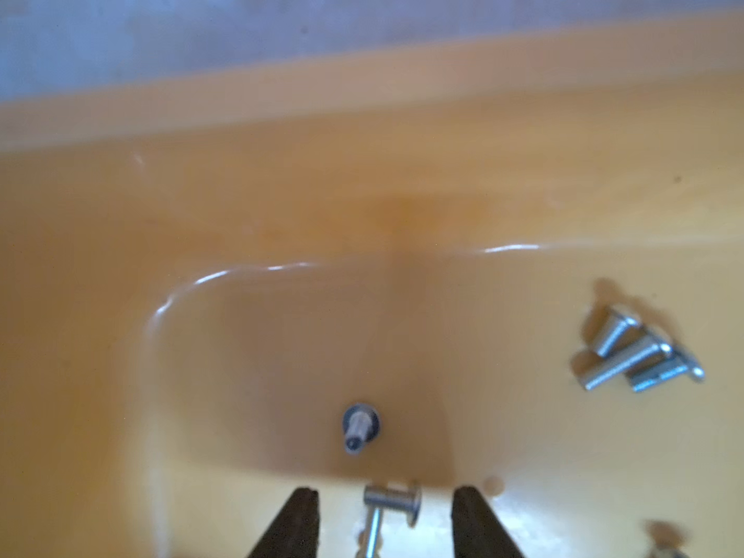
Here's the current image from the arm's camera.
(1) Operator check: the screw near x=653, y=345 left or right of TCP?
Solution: right
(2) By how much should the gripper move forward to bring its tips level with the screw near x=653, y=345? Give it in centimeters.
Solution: 1.6
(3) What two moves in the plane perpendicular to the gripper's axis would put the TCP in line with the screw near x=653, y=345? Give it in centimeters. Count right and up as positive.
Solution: 7.1, 3.9
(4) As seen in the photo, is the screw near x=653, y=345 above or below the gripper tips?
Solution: above
